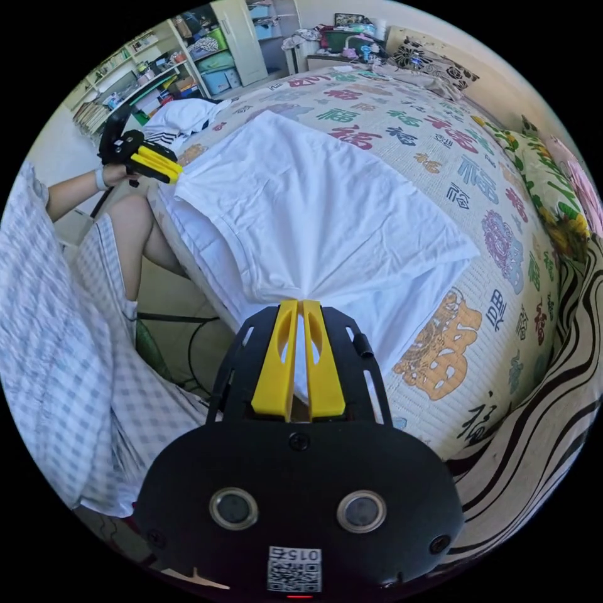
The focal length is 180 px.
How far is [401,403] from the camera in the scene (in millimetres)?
243

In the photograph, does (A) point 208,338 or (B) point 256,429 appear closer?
(B) point 256,429

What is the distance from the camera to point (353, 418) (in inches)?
2.15

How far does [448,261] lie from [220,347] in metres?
1.028

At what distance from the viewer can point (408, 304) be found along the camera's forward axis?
9.72 inches

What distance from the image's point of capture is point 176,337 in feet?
3.046

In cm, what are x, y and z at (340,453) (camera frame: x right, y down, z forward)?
(1.1, 4.4, 4.1)

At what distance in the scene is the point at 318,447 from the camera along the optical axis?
0.043 meters

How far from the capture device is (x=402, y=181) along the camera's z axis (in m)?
0.266

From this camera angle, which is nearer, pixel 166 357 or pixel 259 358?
pixel 259 358

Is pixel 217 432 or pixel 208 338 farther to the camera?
pixel 208 338

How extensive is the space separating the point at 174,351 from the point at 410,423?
1.226m

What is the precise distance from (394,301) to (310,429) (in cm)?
24.8

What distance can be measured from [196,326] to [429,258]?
1096 mm

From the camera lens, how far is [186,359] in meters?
0.913

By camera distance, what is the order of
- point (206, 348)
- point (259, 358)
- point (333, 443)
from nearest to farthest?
point (333, 443), point (259, 358), point (206, 348)

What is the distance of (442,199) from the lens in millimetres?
272

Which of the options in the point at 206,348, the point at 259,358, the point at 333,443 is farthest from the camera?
the point at 206,348

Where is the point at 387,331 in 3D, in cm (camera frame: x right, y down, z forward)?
(12.7, 3.8, 24.4)

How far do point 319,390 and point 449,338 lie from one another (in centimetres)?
31.5

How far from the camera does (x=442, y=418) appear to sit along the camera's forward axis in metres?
0.226

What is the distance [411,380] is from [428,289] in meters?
0.154

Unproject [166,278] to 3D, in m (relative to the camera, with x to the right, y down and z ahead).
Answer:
(-0.946, -0.189, 0.998)
